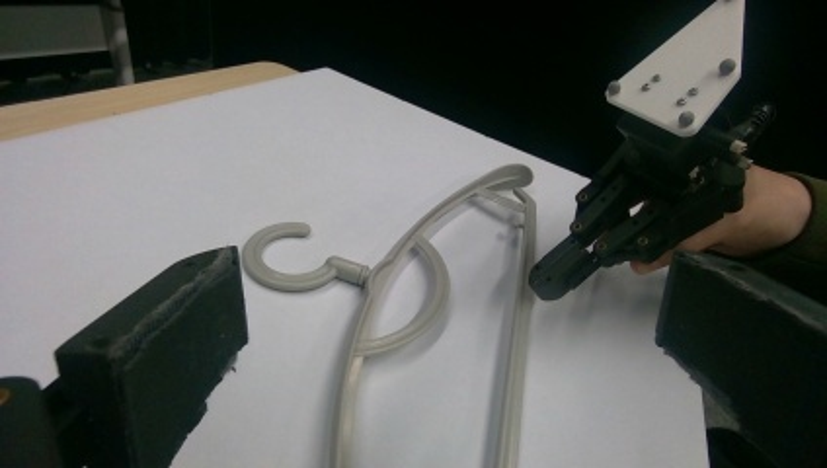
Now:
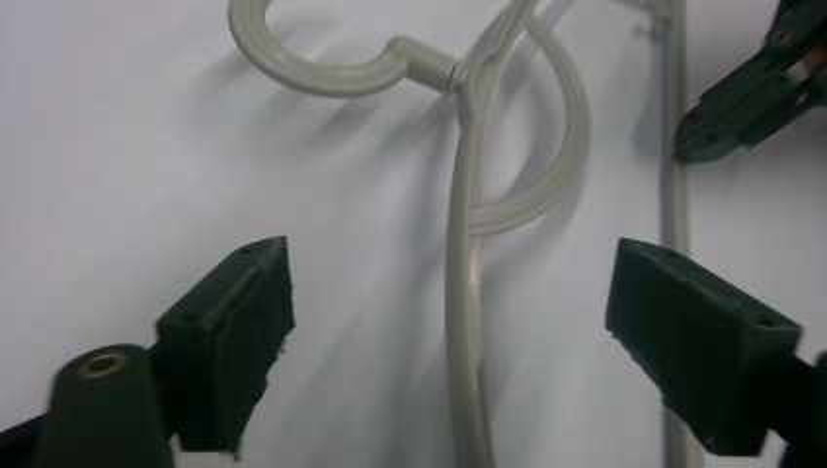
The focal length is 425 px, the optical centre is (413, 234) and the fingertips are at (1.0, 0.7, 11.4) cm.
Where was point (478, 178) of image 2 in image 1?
[367, 326]
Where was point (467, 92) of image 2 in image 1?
[367, 283]
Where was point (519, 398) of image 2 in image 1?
[382, 458]
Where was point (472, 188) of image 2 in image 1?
[360, 331]
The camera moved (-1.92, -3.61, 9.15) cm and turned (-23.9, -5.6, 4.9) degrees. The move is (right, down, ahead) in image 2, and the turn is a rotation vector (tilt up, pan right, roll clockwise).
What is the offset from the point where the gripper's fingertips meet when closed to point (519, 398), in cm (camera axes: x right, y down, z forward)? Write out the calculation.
Same point in image 1: (382, 458)
Lens distortion: small
Corrected for the turn = (382, 458) rotated by (23.9, 5.6, -4.9) degrees = (435, 263)
Parallax in y = 263 - 398 = -135 px
Pixels from centre = 263 - 234 = 29 px
Depth = (focal length * move down - pixels from centre * move ahead) / parallax = (425 * (-3.61) - 29 * 9.15) / (-135) = (-1534.25 - 265.35) / (-135) = -1799.6 / (-135) = 13.3 cm
Right of the camera = (x - centre x) * depth / focal length = (519 - 413) * 13.3 / 425 = 3.3 cm
Down from the camera = (y - centre y) * depth / focal length = (398 - 234) * 13.3 / 425 = 5.1 cm
Offset = (right, down, depth) - fingertips = (3.3, 5.1, 13.3) - (1.0, 0.7, 11.4) = (2.3, 4.4, 1.9) cm
Would the fingertips close on that exact spot? no
